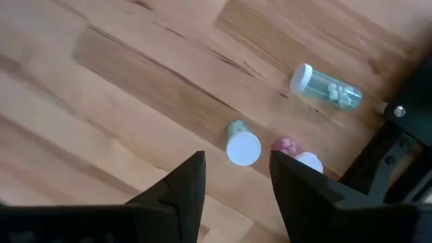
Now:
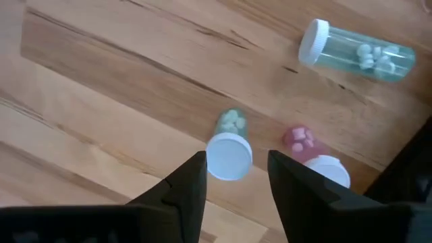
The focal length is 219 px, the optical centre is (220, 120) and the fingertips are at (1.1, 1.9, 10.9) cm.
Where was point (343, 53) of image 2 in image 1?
[319, 88]
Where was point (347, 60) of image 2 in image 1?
[321, 93]
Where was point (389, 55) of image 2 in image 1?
[347, 92]
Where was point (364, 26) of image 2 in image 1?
[332, 72]
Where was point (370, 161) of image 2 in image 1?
[333, 168]
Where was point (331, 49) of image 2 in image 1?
[312, 84]
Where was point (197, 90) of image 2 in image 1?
[213, 103]
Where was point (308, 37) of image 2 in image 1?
[297, 74]
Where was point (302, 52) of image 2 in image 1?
[293, 84]
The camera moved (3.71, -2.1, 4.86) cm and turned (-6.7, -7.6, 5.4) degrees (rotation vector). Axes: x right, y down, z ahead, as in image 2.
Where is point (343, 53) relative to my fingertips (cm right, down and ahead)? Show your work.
In image 1: (319, 88)
Lens distortion: small, but there's too little parallax to triangulate reliably
Depth by eye ≈ 13.3 cm
Right of the camera = (x - centre x) · depth / focal length = (343 - 220) · 13.3 / 219 = 7.5 cm
Down from the camera = (y - centre y) · depth / focal length = (53 - 120) · 13.3 / 219 = -4.1 cm
From the fingertips = (right, down, depth) - fingertips = (7.5, -4.1, 13.3) - (1.1, 1.9, 10.9) = (6.4, -6.0, 2.4) cm
Between the fingers? no
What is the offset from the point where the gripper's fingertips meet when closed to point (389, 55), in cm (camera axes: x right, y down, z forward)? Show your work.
In image 1: (347, 92)
Lens distortion: small
Corrected for the turn = (347, 92) rotated by (6.7, 7.6, -5.4) degrees = (389, 47)
Shift in y = 47 - 55 = -8 px, too small to triangulate
Depth by eye ≈ 13.2 cm
Right of the camera = (x - centre x) · depth / focal length = (389 - 220) · 13.2 / 219 = 10.2 cm
Down from the camera = (y - centre y) · depth / focal length = (55 - 120) · 13.2 / 219 = -3.9 cm
From the fingertips = (right, down, depth) - fingertips = (10.2, -3.9, 13.2) - (1.1, 1.9, 10.9) = (9.1, -5.8, 2.3) cm
Between the fingers? no
